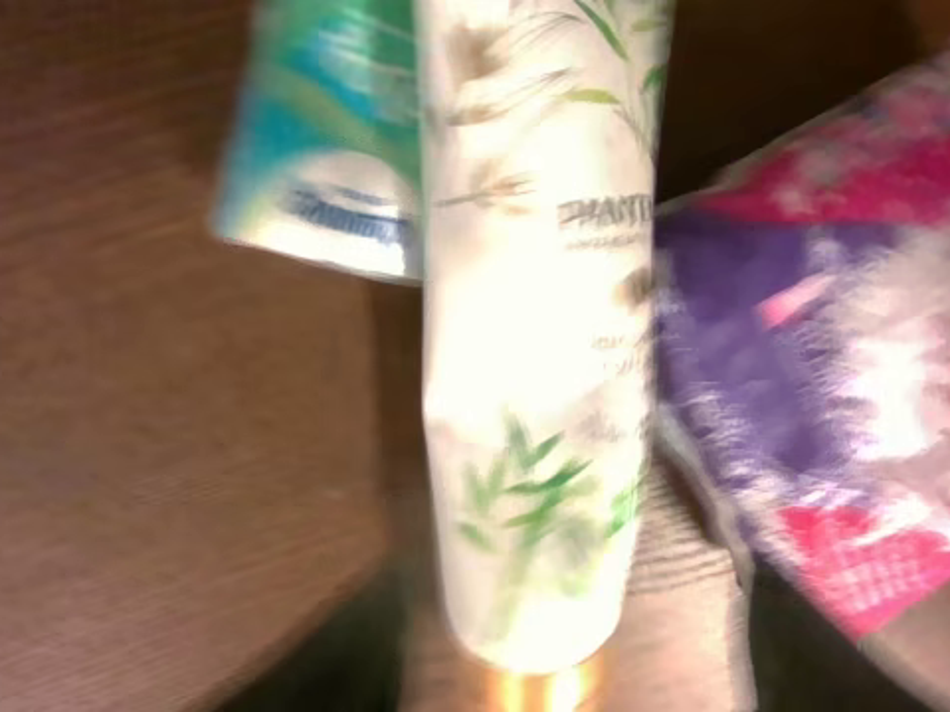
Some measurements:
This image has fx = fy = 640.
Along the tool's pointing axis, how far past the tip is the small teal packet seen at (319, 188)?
Something like 8.2 cm.
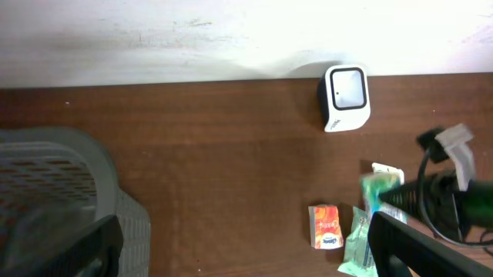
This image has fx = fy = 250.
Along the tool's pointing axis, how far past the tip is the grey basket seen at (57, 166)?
Something like 16.7 cm.
